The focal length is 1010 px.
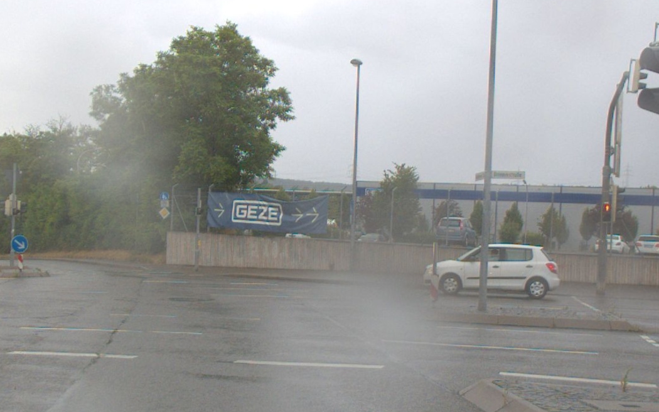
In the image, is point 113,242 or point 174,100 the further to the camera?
point 113,242

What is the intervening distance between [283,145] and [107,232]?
21.1m

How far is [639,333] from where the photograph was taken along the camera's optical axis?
58.0ft

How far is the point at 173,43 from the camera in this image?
49706 mm

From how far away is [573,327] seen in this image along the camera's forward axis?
18.8 m

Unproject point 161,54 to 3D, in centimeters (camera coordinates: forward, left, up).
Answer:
(5367, 894, 765)

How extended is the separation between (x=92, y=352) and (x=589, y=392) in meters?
6.34

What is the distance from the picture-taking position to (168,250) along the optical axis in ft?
154

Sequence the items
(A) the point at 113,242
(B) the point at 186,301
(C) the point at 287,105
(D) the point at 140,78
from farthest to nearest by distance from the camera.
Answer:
(A) the point at 113,242
(D) the point at 140,78
(C) the point at 287,105
(B) the point at 186,301

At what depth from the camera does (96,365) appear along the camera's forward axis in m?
11.4

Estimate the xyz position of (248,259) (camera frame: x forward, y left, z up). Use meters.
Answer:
(43.94, 3.55, -2.20)

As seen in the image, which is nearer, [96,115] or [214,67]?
[214,67]

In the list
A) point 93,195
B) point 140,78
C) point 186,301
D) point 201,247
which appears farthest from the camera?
point 93,195

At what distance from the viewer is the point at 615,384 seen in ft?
36.4

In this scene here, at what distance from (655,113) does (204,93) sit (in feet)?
136

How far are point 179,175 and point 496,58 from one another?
29.8m

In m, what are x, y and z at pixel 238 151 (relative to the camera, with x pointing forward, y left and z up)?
(50.10, 4.54, 2.56)

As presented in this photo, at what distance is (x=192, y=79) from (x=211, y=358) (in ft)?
117

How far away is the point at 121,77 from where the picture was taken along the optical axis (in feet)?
189

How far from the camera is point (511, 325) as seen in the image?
18.5 metres

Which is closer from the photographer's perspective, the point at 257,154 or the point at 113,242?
the point at 257,154

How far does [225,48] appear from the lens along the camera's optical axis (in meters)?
49.7

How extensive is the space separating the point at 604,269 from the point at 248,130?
21169 mm
